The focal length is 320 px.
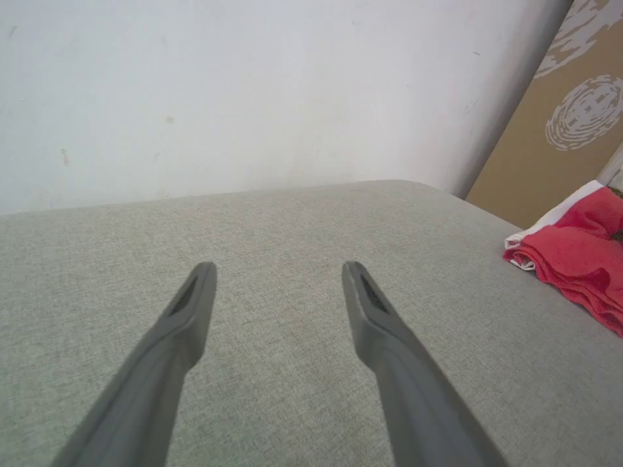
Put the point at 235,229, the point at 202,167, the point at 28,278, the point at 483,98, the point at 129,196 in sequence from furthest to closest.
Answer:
the point at 483,98, the point at 202,167, the point at 129,196, the point at 235,229, the point at 28,278

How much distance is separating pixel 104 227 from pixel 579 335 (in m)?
0.39

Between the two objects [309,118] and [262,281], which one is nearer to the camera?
[262,281]

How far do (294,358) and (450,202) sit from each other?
1.357ft

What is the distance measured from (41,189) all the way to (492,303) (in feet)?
1.69

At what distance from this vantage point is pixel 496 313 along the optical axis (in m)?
0.26

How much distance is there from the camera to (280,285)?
0.714ft

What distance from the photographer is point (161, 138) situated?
433mm

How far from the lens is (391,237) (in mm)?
335

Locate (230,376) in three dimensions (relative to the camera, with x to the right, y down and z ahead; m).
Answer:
(-0.040, 0.069, 0.148)

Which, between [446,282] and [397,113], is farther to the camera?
[397,113]

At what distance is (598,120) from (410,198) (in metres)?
0.65

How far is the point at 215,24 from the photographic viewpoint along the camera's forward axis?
1.312 feet

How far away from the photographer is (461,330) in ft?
0.75

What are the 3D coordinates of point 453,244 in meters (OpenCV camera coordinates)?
(0.155, 0.013, 0.360)

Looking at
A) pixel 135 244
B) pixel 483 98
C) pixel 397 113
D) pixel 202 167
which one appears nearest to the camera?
pixel 135 244

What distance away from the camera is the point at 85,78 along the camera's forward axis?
347 mm

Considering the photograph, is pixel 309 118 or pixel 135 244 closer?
pixel 135 244

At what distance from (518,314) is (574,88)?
82.0 centimetres

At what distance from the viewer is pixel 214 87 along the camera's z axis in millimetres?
441

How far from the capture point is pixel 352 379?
0.17 meters

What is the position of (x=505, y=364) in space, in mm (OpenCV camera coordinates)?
(127, 86, 210)

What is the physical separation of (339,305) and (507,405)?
0.365ft
